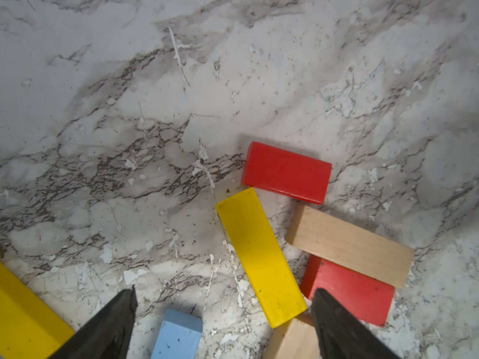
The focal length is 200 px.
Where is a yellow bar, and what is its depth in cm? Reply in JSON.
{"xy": [241, 212], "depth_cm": 14.3}
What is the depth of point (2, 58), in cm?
15.1
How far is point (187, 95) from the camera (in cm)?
15.7
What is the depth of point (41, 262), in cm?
15.0
